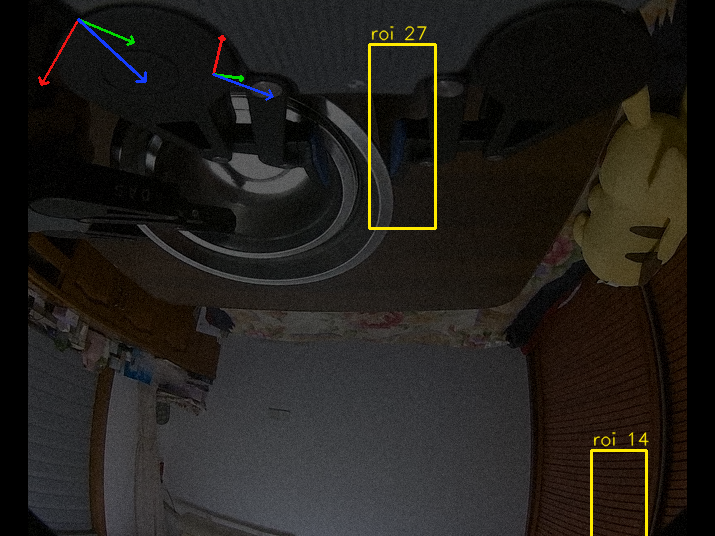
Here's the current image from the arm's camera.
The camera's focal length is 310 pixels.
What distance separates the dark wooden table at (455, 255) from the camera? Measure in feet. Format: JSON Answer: {"answer_ft": 1.1}
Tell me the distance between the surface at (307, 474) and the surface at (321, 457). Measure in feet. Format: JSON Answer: {"answer_ft": 0.6}
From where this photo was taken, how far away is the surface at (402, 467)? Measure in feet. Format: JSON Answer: {"answer_ft": 5.6}
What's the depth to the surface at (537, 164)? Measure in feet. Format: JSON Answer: {"answer_ft": 0.7}
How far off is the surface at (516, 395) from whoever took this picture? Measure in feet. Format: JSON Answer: {"answer_ft": 6.1}
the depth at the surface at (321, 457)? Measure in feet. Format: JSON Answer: {"answer_ft": 5.9}
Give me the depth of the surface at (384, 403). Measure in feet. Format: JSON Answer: {"answer_ft": 6.5}
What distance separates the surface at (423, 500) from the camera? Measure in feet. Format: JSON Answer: {"answer_ft": 5.0}
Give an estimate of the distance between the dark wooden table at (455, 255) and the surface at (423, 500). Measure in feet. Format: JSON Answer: {"answer_ft": 7.0}
